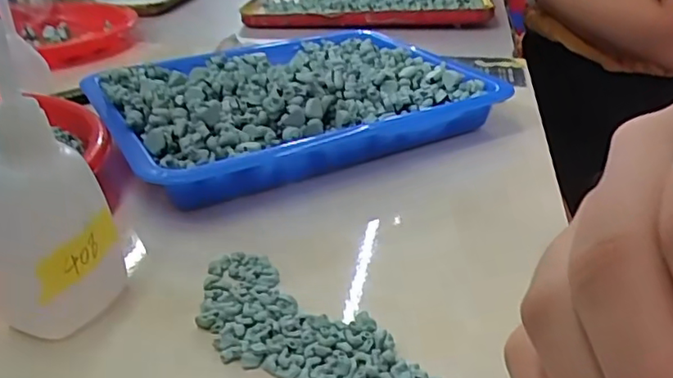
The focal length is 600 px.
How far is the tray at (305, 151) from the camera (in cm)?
35.7
